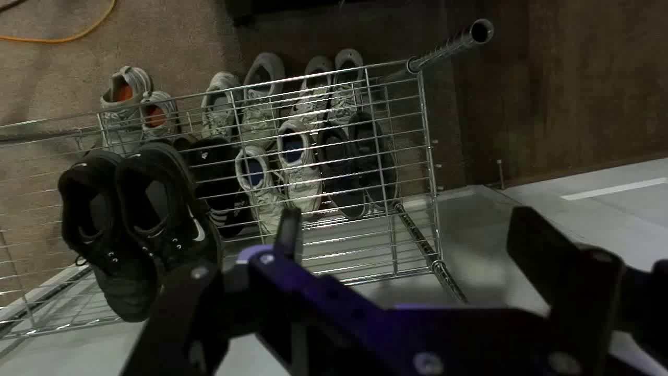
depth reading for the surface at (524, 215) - 6 in
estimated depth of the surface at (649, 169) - 41 in
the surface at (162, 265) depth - 24 in
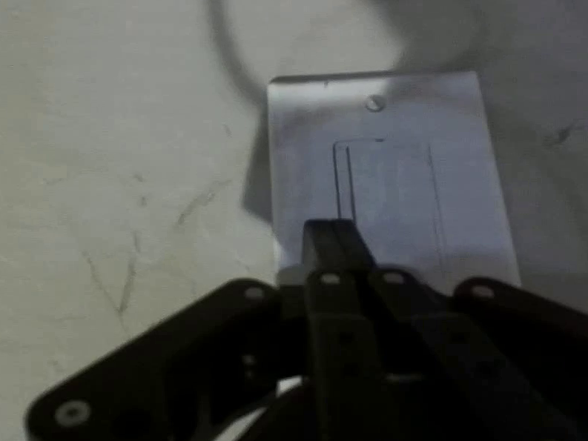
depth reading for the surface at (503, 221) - 8 in
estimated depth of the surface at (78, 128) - 8 in
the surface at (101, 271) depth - 7 in
